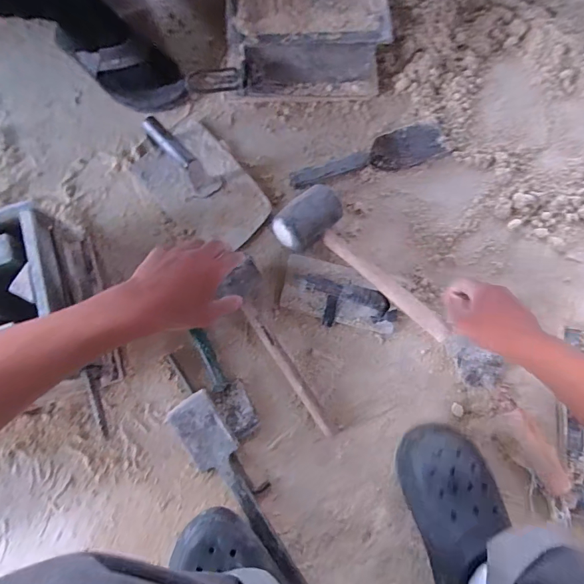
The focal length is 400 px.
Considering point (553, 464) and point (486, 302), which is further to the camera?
point (553, 464)

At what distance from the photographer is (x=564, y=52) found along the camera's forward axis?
69.1 centimetres

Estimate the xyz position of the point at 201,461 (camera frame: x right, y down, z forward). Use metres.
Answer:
(-0.122, 0.229, 0.538)

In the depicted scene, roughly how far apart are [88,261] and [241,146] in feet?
1.012

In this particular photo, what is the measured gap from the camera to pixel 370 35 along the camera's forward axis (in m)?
0.571

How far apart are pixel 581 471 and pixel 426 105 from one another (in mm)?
610

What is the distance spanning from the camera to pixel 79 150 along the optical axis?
2.227 feet

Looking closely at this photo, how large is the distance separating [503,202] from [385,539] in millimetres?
542

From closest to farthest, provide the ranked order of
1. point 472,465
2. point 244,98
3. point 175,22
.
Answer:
point 472,465
point 244,98
point 175,22

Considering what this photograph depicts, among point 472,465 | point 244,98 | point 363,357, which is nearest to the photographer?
point 472,465

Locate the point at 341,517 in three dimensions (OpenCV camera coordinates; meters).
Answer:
(0.068, 0.310, 0.546)

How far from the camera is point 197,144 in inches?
25.92

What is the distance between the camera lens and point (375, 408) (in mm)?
595

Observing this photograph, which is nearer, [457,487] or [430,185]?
[457,487]

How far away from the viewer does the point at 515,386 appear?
597 millimetres

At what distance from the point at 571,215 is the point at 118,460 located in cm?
78.4

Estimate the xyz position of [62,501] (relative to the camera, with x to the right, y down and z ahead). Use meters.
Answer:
(-0.305, 0.278, 0.528)

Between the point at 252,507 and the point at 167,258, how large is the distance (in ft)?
1.133

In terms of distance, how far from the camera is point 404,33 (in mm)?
692

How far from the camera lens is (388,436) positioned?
0.585 m

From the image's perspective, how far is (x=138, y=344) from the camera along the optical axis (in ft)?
1.895

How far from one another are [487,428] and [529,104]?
561mm

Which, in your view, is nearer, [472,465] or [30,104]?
[472,465]
